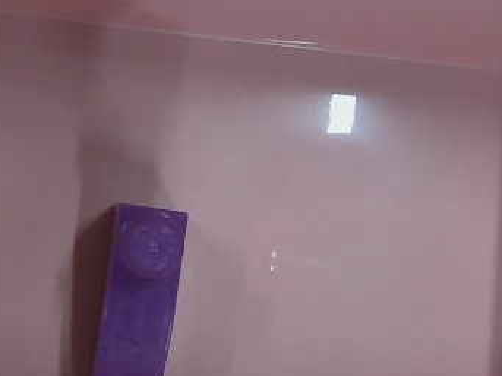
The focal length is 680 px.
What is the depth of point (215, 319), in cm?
36.0
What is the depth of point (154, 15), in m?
0.339
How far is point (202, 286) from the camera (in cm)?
35.9
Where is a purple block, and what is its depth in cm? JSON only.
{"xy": [145, 255], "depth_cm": 33.6}
